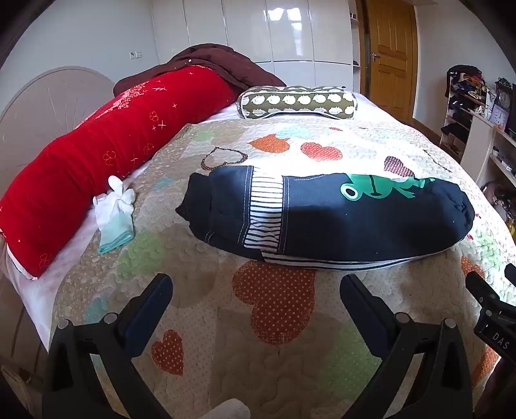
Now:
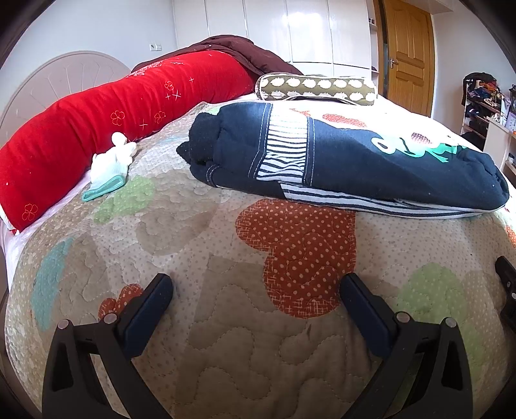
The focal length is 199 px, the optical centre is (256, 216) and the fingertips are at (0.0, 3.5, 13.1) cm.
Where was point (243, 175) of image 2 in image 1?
[234, 242]
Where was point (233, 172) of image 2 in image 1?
[226, 239]
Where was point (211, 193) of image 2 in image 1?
[210, 251]
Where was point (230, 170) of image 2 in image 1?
[224, 237]
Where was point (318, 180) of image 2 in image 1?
[289, 249]
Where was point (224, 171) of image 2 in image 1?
[219, 237]
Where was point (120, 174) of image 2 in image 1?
[128, 229]
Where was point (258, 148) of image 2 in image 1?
[243, 221]
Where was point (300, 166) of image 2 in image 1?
[275, 237]
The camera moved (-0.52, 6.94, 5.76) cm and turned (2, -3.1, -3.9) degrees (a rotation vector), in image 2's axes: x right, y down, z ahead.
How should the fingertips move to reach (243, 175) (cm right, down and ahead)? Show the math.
In image 1: (234, 242)
Lens distortion: small
Without the rotation = (234, 242) rotated by (-2, 3.1, 3.9) degrees = (243, 248)
Shift in y = 248 − 175 = 73 px
Pixels from centre = 248 − 216 = 32 px
Depth = (focal length × move down − pixels from centre × move ahead) ÷ shift = (199 × 6.94 − 32 × 5.76) ÷ 73 = (1381.06 − 184.32) ÷ 73 = 1196.74 ÷ 73 = 16.4 cm
Right of the camera = (x − centre x) × depth ÷ focal length = (243 − 256) × 16.4 ÷ 199 = -1.1 cm
Down from the camera = (y − centre y) × depth ÷ focal length = (175 − 216) × 16.4 ÷ 199 = -3.4 cm
From the fingertips = (right, down, depth) − fingertips = (-1.1, -3.4, 16.4) − (0.0, 3.5, 13.1) = (-1.1, -6.9, 3.3) cm
Is that point where the fingertips would close? no
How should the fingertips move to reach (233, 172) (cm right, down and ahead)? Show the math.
In image 1: (226, 239)
Lens distortion: small
Without the rotation = (226, 239) rotated by (-2, 3.1, 3.9) degrees = (235, 244)
Shift in y = 244 − 172 = 72 px
Pixels from centre = 244 − 216 = 28 px
Depth = (focal length × move down − pixels from centre × move ahead) ÷ shift = (199 × 6.94 − 28 × 5.76) ÷ 72 = (1381.06 − 161.28) ÷ 72 = 1219.78 ÷ 72 = 16.9 cm
Right of the camera = (x − centre x) × depth ÷ focal length = (233 − 256) × 16.9 ÷ 199 = -2.0 cm
Down from the camera = (y − centre y) × depth ÷ focal length = (172 − 216) × 16.9 ÷ 199 = -3.7 cm
From the fingertips = (right, down, depth) − fingertips = (-2.0, -3.7, 16.9) − (0.0, 3.5, 13.1) = (-2.0, -7.2, 3.8) cm
Is that point where the fingertips would close? no
